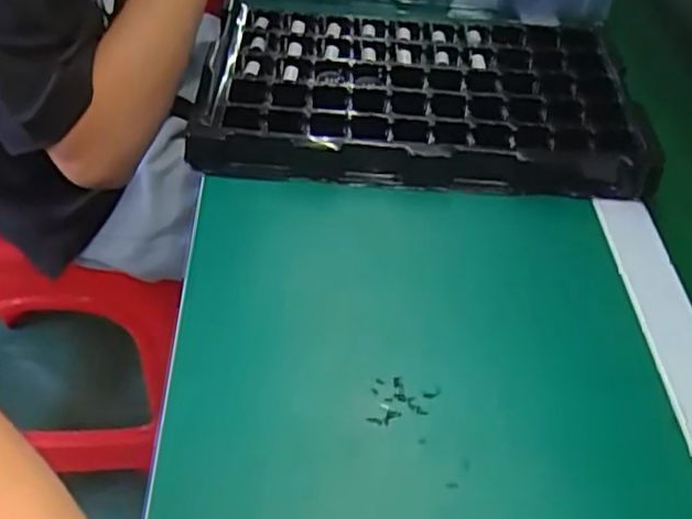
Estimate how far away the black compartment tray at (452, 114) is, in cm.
63.2
